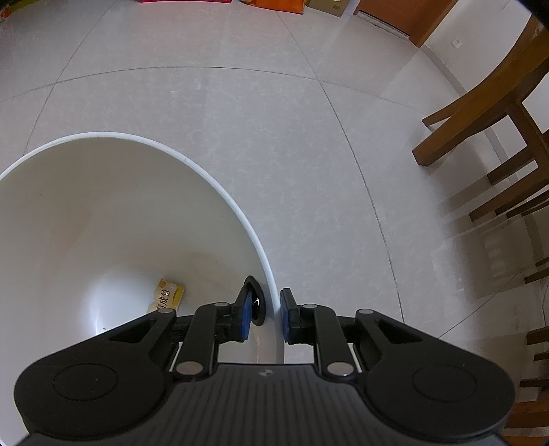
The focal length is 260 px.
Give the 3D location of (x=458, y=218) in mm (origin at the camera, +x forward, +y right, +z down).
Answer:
(559, 485, -51)

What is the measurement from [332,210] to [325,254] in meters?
0.084

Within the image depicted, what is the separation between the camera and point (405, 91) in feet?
2.480

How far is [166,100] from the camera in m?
0.428

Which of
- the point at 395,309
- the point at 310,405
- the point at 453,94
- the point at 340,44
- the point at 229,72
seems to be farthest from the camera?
the point at 453,94

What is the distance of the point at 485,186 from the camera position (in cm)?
70.2

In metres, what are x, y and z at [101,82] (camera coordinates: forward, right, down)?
(0.403, -0.413, -0.364)

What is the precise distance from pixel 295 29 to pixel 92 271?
1.001m

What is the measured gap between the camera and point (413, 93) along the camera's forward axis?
77.8 centimetres

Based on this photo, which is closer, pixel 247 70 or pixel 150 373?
pixel 150 373

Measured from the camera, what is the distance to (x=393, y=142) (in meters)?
0.577

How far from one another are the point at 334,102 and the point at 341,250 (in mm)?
394

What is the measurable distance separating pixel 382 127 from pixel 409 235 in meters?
0.310

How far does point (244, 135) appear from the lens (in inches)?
17.46

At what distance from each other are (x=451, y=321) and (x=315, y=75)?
27.58 inches

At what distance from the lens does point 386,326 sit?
7.8 cm

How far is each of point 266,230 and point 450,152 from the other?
0.726 metres

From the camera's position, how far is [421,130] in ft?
2.168

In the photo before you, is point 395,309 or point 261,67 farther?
point 261,67

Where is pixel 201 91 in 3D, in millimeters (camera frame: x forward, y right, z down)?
(460, -164, -311)

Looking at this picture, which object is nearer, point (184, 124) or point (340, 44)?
point (184, 124)

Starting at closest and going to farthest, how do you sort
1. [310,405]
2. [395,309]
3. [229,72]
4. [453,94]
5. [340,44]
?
[310,405] → [395,309] → [229,72] → [340,44] → [453,94]

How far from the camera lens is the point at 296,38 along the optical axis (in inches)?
26.69
